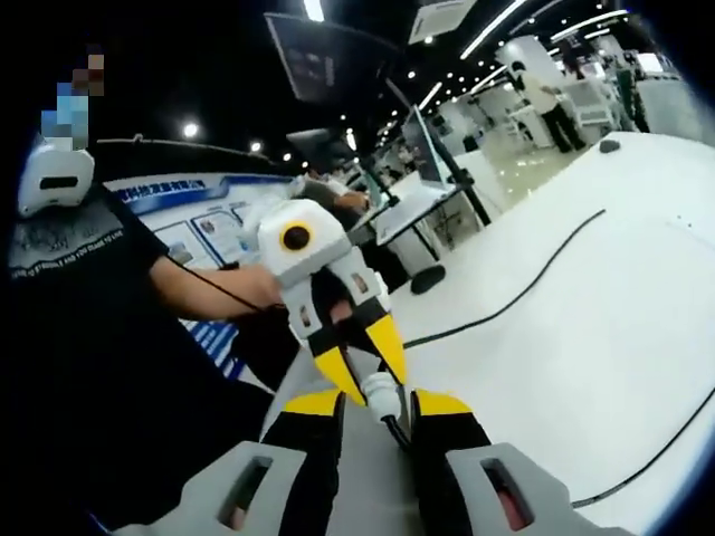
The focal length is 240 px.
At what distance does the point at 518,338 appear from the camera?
27.7 centimetres

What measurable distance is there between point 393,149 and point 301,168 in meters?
1.933

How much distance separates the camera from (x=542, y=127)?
2278 millimetres

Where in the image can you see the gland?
[379,391]

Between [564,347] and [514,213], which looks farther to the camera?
[514,213]

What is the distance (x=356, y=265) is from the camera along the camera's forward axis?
199mm

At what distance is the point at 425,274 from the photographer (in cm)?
58.3

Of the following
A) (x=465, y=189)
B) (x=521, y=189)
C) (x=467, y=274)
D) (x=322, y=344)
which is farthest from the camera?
(x=521, y=189)

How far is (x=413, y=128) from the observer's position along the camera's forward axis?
22.36 inches

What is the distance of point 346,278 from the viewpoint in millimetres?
195

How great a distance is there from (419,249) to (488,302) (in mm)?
1507

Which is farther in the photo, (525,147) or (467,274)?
(525,147)

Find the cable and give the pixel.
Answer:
[397, 431]

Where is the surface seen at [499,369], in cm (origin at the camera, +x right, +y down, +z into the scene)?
(17.6, 12.2, 26.4)

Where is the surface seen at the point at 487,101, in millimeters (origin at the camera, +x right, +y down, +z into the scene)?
(2639, -3904, 3636)

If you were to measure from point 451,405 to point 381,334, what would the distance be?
10.1cm

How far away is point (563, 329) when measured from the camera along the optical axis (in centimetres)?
22.8

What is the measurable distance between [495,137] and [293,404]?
535.0 centimetres

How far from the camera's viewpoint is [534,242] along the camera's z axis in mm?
401
